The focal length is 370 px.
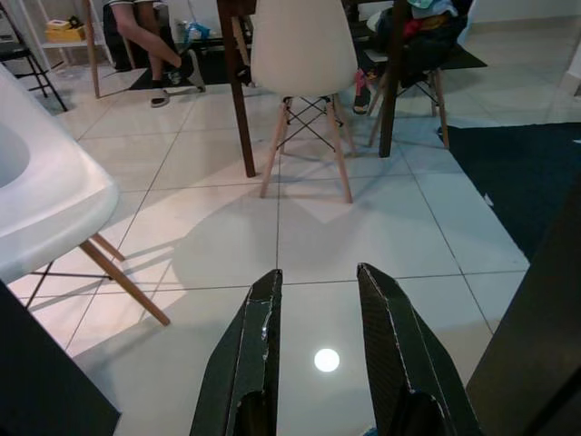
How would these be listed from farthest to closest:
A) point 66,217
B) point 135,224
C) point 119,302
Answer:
point 135,224
point 119,302
point 66,217

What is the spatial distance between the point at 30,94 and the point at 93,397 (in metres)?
0.67

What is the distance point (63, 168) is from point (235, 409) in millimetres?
957

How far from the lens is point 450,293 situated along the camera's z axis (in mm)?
987

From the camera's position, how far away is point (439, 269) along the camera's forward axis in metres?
1.05

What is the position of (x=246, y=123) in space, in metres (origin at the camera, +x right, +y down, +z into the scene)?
(-0.170, -0.330, 1.318)

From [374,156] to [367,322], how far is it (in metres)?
1.47

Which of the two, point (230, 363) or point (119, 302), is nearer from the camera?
point (230, 363)

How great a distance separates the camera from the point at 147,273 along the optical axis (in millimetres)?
1093

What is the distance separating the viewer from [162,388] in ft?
2.76

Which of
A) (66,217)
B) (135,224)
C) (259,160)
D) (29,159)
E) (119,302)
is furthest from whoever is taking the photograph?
(259,160)

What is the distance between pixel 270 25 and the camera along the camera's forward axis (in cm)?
98.9

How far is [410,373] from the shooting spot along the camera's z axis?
69 mm

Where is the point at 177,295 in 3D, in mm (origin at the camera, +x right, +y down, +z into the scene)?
(-324, 216, 1031)

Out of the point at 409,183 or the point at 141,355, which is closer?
the point at 141,355

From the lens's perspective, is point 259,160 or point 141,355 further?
point 259,160

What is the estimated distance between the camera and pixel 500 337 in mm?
612

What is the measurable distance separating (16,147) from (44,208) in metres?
0.21

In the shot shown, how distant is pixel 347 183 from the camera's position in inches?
49.72

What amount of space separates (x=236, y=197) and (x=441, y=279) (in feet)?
2.41

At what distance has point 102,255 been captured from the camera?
0.83 m

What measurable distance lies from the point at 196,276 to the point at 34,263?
466mm

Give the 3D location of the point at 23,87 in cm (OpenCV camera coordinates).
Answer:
(-60.6, -29.0, 83.0)
